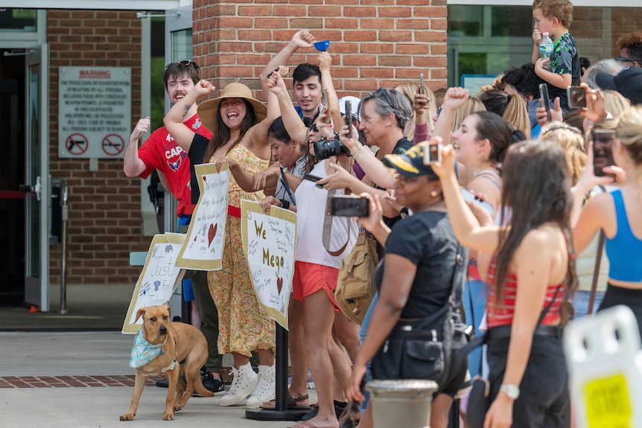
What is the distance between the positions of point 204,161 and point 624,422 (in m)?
9.21

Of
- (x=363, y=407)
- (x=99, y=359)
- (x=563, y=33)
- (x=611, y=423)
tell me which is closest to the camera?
(x=611, y=423)

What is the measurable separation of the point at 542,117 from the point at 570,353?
5941 mm

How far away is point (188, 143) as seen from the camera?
45.5 ft

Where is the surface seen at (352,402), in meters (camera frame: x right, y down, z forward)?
(0.12, 0.74, 8.23)

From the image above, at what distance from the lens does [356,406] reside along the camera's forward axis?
8258mm

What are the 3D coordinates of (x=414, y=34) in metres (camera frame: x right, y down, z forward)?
(0.72, -1.37, 16.05)

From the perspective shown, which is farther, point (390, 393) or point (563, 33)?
point (563, 33)

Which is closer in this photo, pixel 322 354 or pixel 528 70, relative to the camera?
pixel 322 354

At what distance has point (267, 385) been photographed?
1301 centimetres

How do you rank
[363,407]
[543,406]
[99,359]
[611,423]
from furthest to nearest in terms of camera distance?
1. [99,359]
2. [363,407]
3. [543,406]
4. [611,423]

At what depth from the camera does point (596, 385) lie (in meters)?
4.55

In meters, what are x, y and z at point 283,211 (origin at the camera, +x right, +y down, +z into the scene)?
(-0.21, -0.02, 11.89)

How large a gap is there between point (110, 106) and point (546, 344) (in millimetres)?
17585

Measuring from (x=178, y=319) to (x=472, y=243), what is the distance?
27.7ft

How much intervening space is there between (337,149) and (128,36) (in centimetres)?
1436

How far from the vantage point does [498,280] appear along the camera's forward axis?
7165 mm

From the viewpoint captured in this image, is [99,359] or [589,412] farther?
[99,359]

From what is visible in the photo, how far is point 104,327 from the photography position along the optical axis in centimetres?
2087

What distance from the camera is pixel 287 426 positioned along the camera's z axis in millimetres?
11989

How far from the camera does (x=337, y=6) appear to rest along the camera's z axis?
15.8 m

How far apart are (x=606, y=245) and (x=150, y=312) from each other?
17.1ft

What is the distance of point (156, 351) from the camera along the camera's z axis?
1243cm
